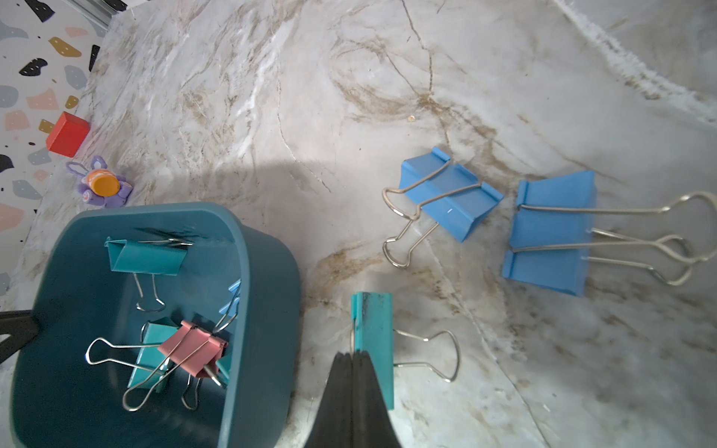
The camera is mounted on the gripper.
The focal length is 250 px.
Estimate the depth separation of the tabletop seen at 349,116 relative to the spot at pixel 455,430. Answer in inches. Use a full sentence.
The additional distance from the camera to the tabletop seen at 349,116, beyond the spot at pixel 455,430, is 2.8 inches.
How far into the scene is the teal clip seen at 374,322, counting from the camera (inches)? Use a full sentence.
The teal clip seen at 374,322 has a depth from the camera of 4.6 inches.
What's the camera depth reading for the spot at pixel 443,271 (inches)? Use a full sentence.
In camera coordinates, the spot at pixel 443,271 has a depth of 5.9 inches.
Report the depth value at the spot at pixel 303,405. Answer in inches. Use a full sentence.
The range from the camera to the spot at pixel 303,405 is 6.6 inches.
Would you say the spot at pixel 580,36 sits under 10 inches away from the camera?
Yep
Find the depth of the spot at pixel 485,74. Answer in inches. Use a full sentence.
The spot at pixel 485,74 is at a depth of 6.4 inches.
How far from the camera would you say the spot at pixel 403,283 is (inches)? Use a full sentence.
The range from the camera to the spot at pixel 403,283 is 6.2 inches.
